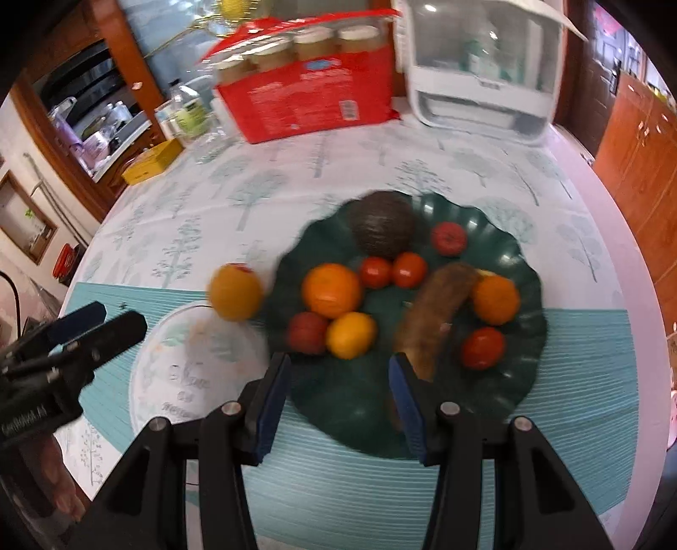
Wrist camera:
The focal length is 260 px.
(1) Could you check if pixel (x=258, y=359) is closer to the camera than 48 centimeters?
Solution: yes
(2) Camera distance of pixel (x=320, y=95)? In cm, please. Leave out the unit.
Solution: 32.8
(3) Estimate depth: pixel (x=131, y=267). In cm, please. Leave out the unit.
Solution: 32.8
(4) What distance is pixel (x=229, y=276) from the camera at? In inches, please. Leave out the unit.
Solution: 8.2
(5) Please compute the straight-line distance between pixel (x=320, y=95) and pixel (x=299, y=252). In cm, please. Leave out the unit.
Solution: 29.2
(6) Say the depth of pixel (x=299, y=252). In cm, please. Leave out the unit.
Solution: 23.9
